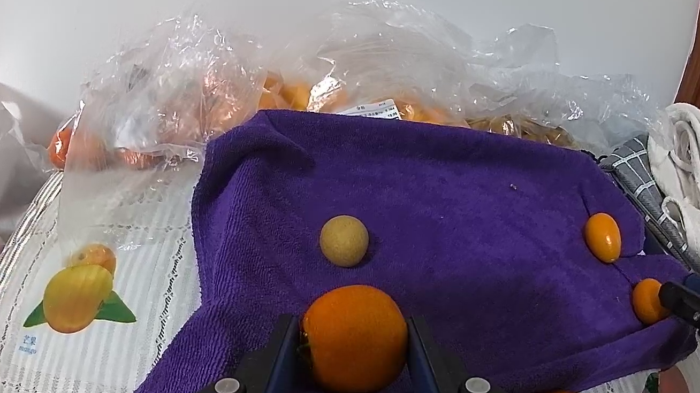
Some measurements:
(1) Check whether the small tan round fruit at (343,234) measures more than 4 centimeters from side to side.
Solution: No.
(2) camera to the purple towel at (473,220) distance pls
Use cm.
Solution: About 22.3 centimeters.
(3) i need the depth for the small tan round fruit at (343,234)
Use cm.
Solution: About 16.7 centimeters.
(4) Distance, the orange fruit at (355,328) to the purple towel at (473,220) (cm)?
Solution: About 15.5 centimeters.
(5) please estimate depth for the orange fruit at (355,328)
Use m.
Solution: About 0.100 meters.
